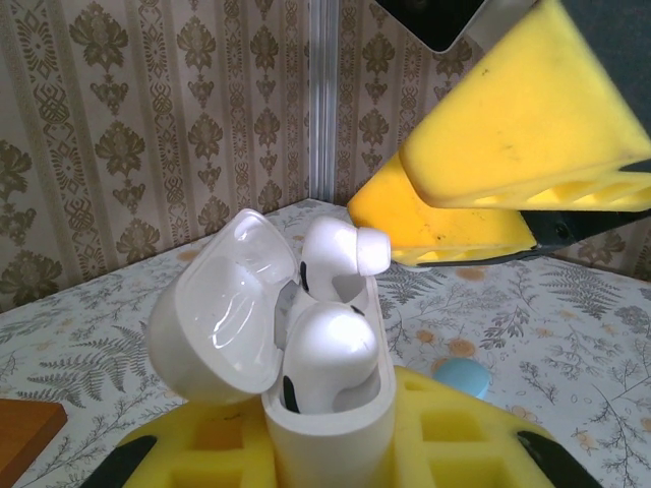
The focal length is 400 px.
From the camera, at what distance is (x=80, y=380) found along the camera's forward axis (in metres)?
0.356

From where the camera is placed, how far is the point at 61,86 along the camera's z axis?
1.502 feet

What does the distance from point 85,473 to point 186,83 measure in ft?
1.667

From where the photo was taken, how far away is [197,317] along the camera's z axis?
2.13 inches

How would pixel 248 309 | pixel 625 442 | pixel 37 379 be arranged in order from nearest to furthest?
pixel 248 309, pixel 625 442, pixel 37 379

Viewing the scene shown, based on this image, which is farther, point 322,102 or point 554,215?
point 322,102

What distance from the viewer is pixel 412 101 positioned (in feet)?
2.392

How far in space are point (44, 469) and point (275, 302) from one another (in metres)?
0.315

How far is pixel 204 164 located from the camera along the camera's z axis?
64.9cm

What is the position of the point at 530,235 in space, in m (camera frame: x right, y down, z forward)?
(0.066, -0.003, 0.129)

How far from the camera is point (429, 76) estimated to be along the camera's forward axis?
0.696 m

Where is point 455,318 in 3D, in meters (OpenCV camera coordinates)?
(0.147, 0.086, 0.461)

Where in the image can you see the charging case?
[336,447]

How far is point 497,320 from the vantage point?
0.458 meters

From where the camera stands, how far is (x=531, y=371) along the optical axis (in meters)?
0.381

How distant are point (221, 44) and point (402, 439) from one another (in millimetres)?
679

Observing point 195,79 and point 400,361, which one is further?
point 195,79

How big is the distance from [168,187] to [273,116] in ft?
0.828
